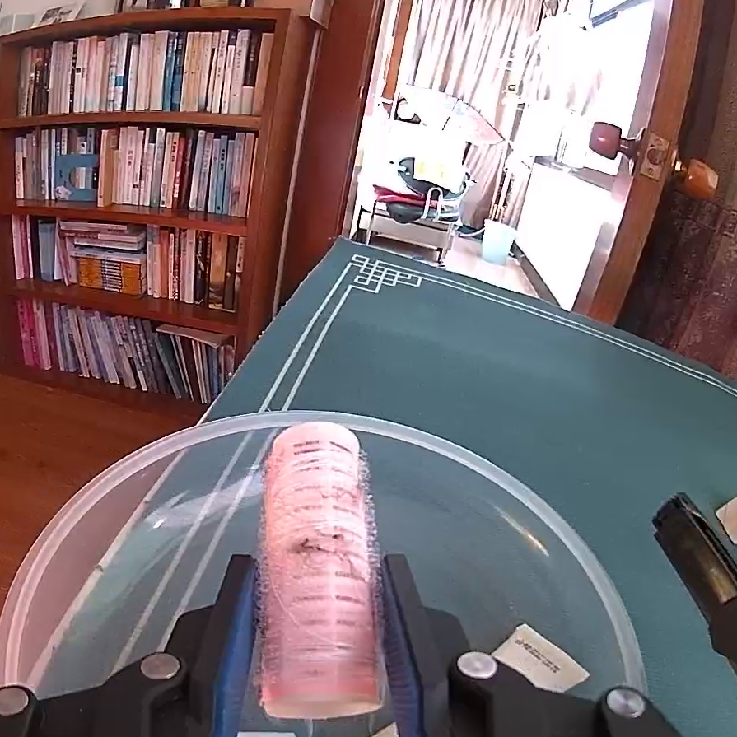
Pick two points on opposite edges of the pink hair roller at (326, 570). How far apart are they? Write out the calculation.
Physical span ~ 2.8 cm
Edge pixels: (256, 574), (381, 567)
Apparent span = sqrt((381 - 256)**2 + (574 - 567)**2) = 125 px
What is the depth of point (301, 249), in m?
1.299
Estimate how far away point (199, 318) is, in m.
1.258
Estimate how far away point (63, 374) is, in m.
1.469
